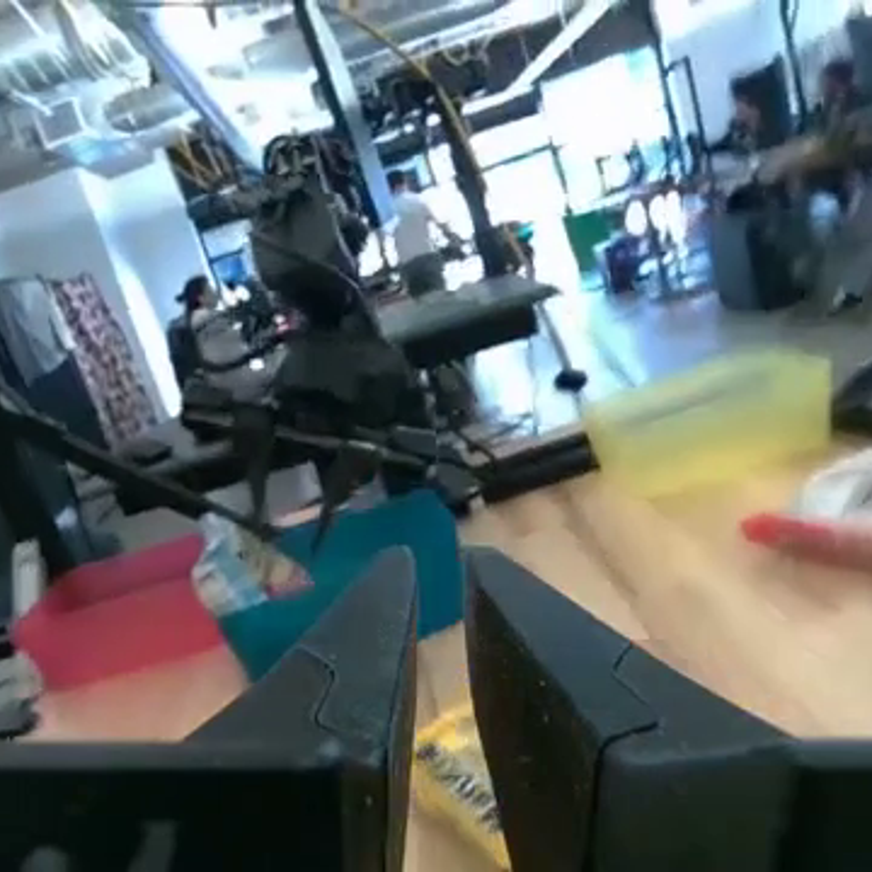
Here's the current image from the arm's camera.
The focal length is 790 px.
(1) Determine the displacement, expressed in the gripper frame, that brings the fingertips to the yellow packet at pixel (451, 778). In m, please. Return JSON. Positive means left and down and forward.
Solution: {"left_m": -0.026, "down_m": 0.223, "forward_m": 0.197}
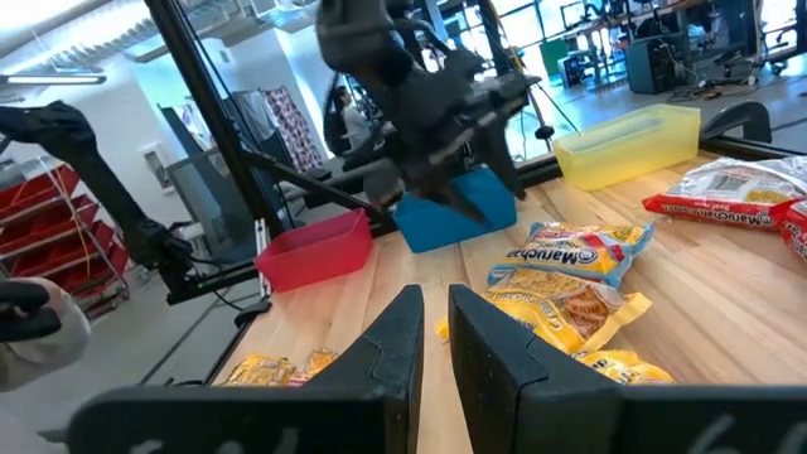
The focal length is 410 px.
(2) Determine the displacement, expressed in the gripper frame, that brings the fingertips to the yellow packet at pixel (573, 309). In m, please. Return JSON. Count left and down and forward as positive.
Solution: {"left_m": -0.124, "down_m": 0.114, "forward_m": 0.182}
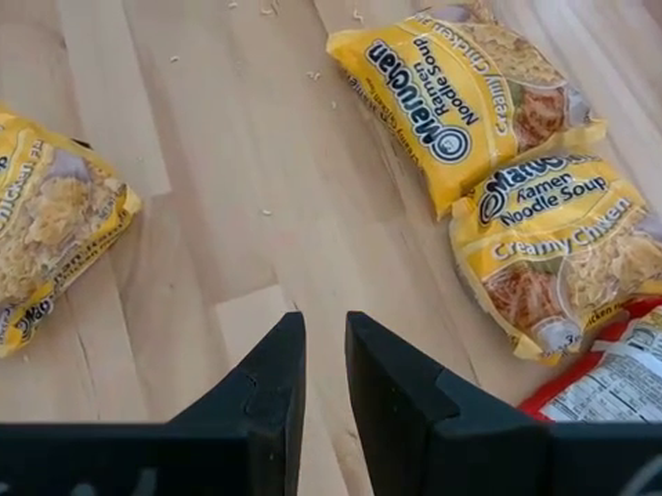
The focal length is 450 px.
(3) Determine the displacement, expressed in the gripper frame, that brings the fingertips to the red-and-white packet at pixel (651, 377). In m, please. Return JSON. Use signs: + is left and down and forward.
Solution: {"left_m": -0.174, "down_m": 0.083, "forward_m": 0.093}
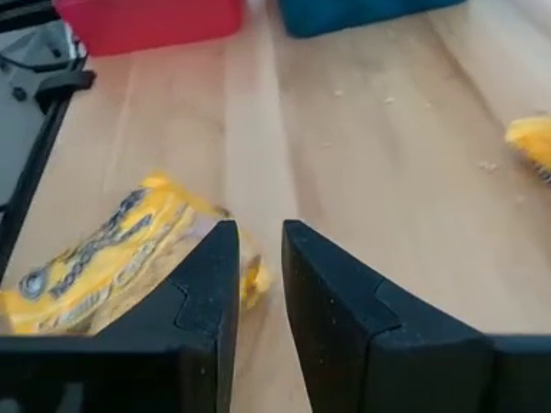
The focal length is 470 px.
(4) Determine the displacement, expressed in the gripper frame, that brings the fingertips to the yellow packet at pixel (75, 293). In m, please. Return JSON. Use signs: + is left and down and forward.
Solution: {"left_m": 0.086, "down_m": 0.093, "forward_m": 0.104}
